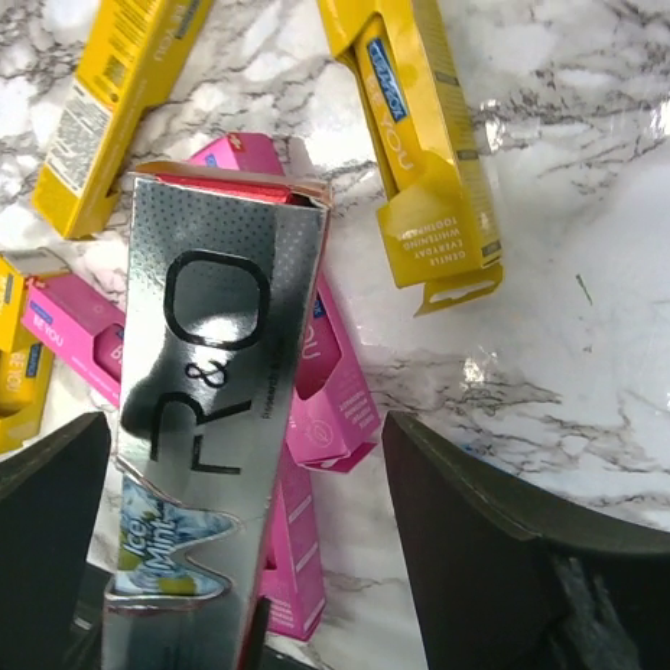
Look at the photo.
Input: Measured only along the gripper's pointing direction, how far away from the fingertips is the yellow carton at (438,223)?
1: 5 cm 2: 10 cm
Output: 2
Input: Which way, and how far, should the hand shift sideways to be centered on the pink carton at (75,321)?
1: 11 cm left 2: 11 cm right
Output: 1
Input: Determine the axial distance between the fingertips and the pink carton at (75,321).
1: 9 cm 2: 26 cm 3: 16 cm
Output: 3
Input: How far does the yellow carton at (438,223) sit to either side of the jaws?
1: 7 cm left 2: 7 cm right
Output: 2
